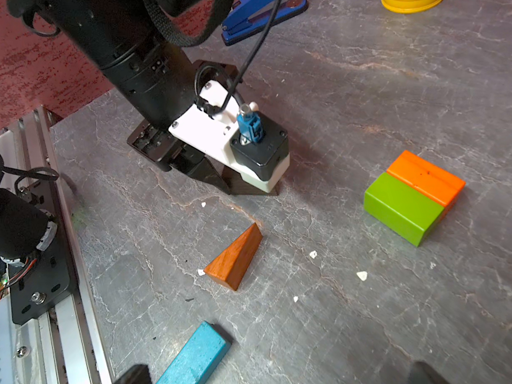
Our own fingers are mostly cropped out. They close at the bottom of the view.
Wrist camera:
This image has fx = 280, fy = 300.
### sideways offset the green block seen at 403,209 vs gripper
Right by 11 centimetres

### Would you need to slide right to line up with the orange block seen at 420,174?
Yes

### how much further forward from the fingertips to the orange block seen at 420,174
About 19 centimetres

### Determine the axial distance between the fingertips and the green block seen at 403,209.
About 16 centimetres

